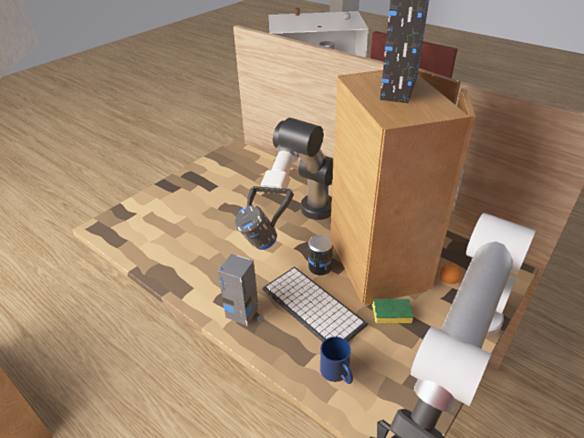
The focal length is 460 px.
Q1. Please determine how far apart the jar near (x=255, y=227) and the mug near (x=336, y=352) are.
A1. approximately 0.40 meters

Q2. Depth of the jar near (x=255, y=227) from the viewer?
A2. approximately 1.28 meters

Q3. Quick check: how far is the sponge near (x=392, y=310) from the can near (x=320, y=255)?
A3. approximately 0.26 meters

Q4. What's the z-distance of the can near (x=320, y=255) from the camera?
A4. approximately 1.36 meters

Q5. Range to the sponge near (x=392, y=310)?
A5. approximately 1.27 meters

